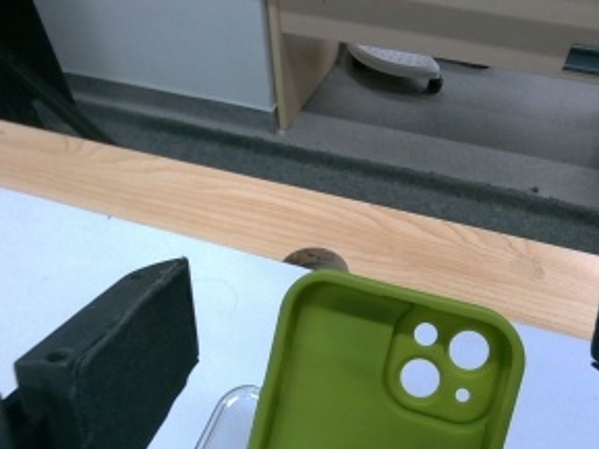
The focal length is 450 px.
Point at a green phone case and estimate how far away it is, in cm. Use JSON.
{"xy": [361, 437], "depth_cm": 14.5}
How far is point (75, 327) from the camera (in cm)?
6.7
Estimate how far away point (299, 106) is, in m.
1.614
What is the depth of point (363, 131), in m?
1.568
